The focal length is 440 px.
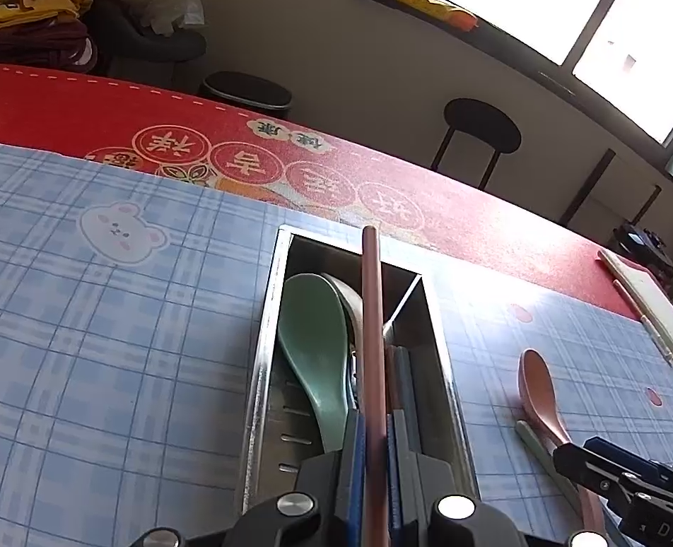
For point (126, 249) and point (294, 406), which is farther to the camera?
point (126, 249)

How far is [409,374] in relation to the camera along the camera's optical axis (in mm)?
232

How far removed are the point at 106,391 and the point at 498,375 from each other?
0.244 metres

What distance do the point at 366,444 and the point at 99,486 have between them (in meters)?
0.114

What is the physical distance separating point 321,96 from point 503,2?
0.676m

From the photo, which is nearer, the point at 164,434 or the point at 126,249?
the point at 164,434

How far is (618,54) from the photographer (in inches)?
47.70

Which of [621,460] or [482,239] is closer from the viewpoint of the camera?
[621,460]

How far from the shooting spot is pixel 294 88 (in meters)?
1.126

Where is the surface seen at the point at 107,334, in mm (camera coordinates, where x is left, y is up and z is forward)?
(115, -28, 195)

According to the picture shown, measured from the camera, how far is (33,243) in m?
0.217

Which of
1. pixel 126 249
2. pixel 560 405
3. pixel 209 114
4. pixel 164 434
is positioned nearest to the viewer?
pixel 164 434

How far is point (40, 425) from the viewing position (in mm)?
145

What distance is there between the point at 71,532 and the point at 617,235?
157.0cm

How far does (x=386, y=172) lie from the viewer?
0.489m

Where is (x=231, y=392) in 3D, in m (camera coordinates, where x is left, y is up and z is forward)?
(0.051, -0.056, 0.199)

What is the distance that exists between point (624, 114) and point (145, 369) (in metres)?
1.773

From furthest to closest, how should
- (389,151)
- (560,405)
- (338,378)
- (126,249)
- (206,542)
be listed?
(389,151) → (560,405) → (126,249) → (338,378) → (206,542)

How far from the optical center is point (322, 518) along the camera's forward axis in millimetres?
74

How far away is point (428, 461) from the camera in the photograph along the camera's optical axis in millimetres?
91

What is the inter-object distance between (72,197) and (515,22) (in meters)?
1.401

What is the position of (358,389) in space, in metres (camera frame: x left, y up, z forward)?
(-0.010, -0.053, 0.196)

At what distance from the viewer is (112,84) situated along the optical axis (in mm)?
430
